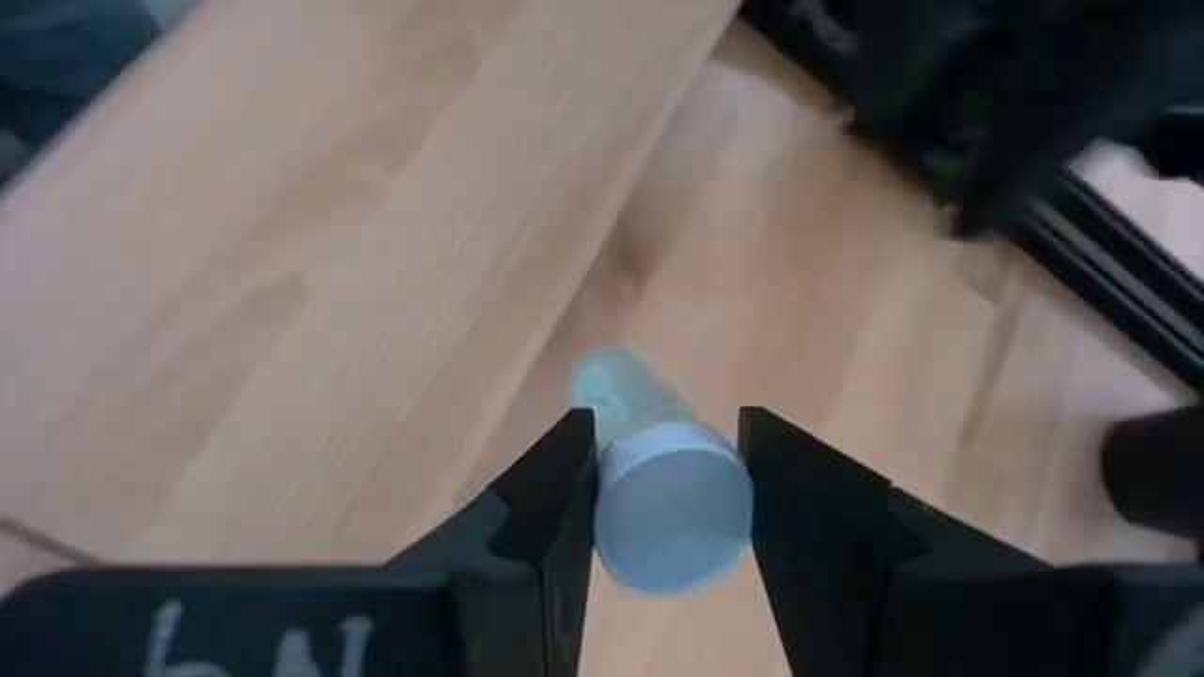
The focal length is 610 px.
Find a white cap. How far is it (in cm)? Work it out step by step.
Location: (674, 495)
Endpoints: (673, 422), (673, 593)
Size in pixels = 593 - 422 = 171 px
Real size: about 2.7 cm
Depth = focal length * real size / size in pixels = 610 * 2.7 / 171 = 9.6 cm
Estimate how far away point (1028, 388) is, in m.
0.438
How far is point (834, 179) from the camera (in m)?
0.410
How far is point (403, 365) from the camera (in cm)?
24.9
